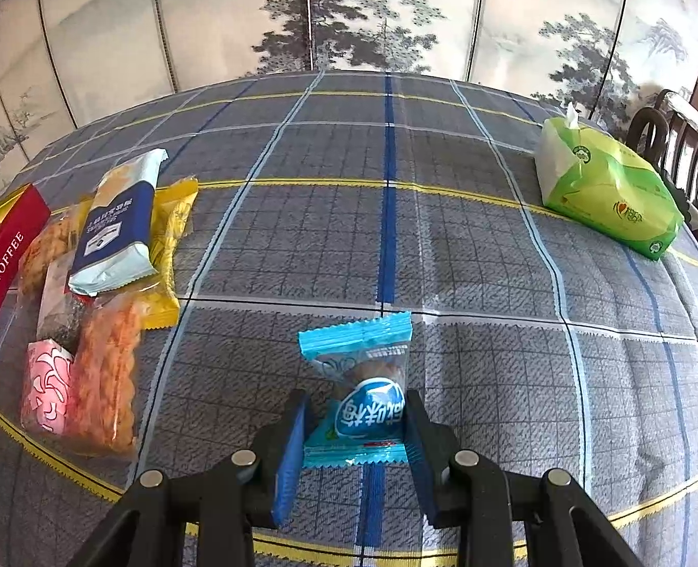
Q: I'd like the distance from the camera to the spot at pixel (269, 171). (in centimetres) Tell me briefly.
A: Roughly 23.0 cm.
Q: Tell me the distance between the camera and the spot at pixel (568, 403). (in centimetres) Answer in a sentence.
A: I'd estimate 11.5 cm.
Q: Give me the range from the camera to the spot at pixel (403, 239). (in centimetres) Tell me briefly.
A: Roughly 18.0 cm.
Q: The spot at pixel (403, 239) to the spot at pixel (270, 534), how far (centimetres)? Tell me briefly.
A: Close to 16.2 cm.
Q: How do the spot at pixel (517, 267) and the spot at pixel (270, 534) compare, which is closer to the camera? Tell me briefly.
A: The spot at pixel (270, 534), by the look of it.
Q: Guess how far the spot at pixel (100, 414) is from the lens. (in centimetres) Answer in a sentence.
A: The spot at pixel (100, 414) sits about 9.9 cm away.
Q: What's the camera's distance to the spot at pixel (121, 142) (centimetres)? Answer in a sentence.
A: It's 32.4 cm away.
